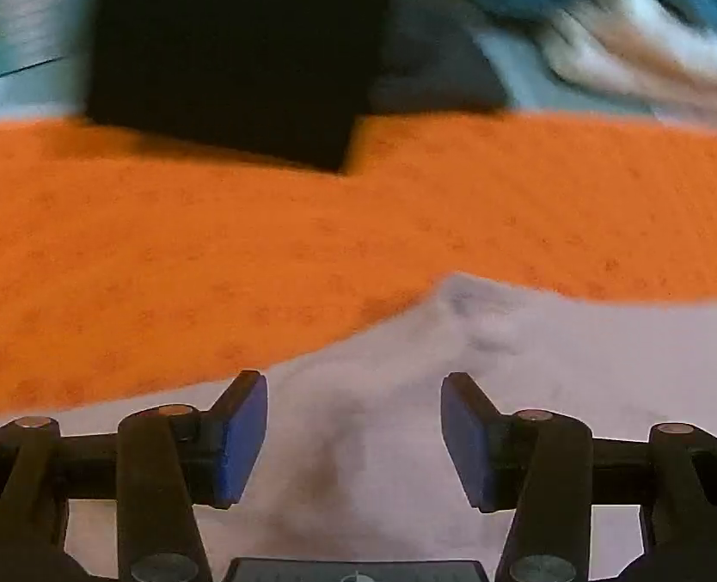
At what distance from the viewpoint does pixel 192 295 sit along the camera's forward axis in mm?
245

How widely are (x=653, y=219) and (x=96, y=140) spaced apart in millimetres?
284

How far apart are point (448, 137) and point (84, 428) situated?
8.63 inches

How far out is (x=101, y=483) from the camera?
0.094 m

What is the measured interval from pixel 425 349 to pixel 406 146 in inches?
4.47

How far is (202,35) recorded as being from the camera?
245mm

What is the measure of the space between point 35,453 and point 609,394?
22.3 cm

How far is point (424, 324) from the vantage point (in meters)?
0.247

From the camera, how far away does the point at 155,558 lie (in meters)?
0.065

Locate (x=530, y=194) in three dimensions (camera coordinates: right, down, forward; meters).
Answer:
(0.085, -0.047, 0.308)

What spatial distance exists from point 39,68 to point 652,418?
33.6cm

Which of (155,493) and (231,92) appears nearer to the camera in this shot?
(155,493)

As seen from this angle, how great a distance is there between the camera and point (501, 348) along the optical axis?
0.821ft

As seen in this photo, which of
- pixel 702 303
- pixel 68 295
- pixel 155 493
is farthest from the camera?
pixel 702 303

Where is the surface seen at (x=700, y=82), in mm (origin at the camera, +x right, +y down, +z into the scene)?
(215, -126, 349)

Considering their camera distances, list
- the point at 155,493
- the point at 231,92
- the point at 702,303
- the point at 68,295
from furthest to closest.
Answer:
1. the point at 702,303
2. the point at 231,92
3. the point at 68,295
4. the point at 155,493

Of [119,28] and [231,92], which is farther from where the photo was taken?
[231,92]

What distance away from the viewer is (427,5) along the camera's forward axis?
0.316m

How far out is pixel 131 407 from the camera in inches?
8.35

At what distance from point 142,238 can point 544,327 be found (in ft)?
0.555

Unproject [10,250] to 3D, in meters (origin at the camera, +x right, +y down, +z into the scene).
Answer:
(-0.142, -0.014, 0.236)

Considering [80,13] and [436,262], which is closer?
[436,262]

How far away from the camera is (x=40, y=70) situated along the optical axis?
29.1 cm
